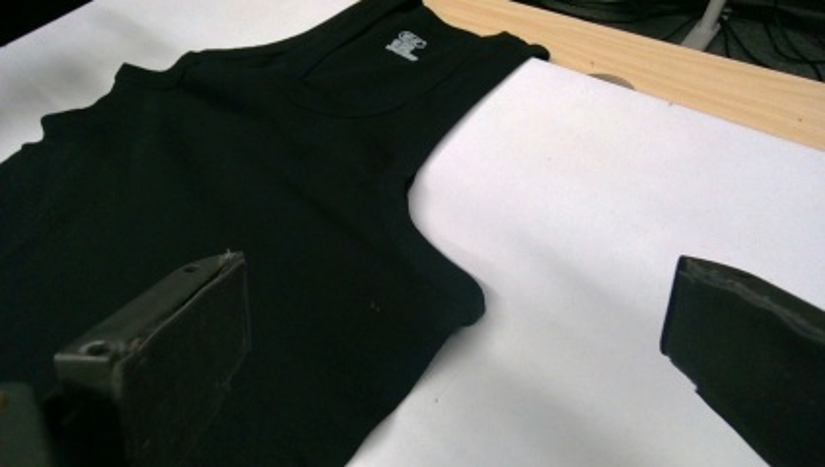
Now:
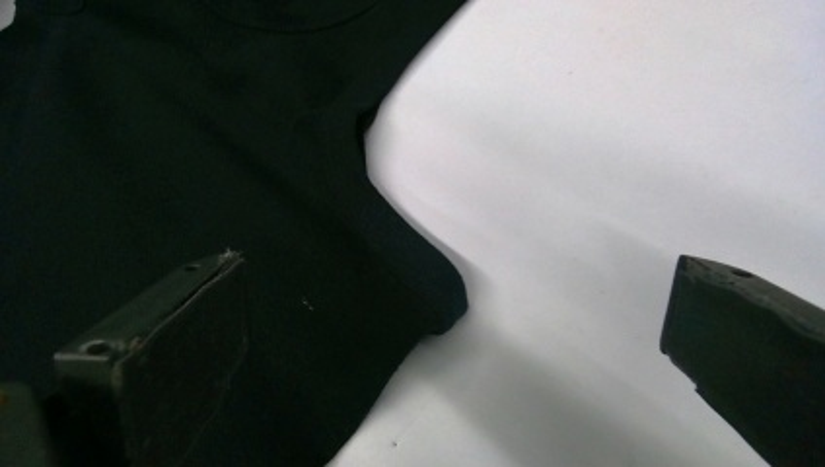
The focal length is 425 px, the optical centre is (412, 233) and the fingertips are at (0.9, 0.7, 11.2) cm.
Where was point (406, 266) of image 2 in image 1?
[443, 281]
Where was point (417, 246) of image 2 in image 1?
[450, 267]
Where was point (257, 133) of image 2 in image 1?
[327, 189]
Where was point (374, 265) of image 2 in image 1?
[421, 281]
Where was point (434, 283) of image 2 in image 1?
[463, 291]
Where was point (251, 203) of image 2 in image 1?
[325, 239]
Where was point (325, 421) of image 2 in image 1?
[388, 385]
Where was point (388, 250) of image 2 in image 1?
[430, 271]
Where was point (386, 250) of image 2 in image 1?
[429, 271]
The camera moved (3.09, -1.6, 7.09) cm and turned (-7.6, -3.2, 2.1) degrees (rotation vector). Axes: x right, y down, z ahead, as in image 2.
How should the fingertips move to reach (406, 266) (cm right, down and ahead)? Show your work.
Same point in image 1: (443, 281)
Lens distortion: small
Corrected for the turn = (443, 281) rotated by (7.6, 3.2, -2.1) degrees = (467, 223)
Shift in x = 467 − 406 = 61 px
Pixels from centre = 467 − 412 = 55 px
Depth = (focal length × move right − pixels from centre × move ahead) / shift = (425 × 3.09 − 55 × 7.09) / 61 = (1313.25 − 389.95) / 61 = 923.3 / 61 = 15.1 cm
Right of the camera = (x − centre x) × depth / focal length = (406 − 412) × 15.1 / 425 = -0.2 cm
Down from the camera = (y − centre y) × depth / focal length = (266 − 233) × 15.1 / 425 = 1.2 cm
Offset = (right, down, depth) − fingertips = (-0.2, 1.2, 15.1) − (0.9, 0.7, 11.2) = (-1.1, 0.5, 3.9) cm
Is that point where the fingertips would close? no
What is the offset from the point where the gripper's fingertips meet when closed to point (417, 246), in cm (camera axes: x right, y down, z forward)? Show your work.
Same point in image 1: (450, 267)
Lens distortion: small
Corrected for the turn = (450, 267) rotated by (7.6, 3.2, -2.1) degrees = (474, 209)
Shift in x = 474 − 417 = 57 px
Pixels from centre = 474 − 412 = 62 px
Depth = (focal length × move right − pixels from centre × move ahead) / shift = (425 × 3.09 − 62 × 7.09) / 57 = (1313.25 − 439.58) / 57 = 873.67 / 57 = 15.3 cm
Right of the camera = (x − centre x) × depth / focal length = (417 − 412) × 15.3 / 425 = 0.2 cm
Down from the camera = (y − centre y) × depth / focal length = (246 − 233) × 15.3 / 425 = 0.5 cm
Offset = (right, down, depth) − fingertips = (0.2, 0.5, 15.3) − (0.9, 0.7, 11.2) = (-0.7, -0.2, 4.1) cm
Is that point where the fingertips would close? no
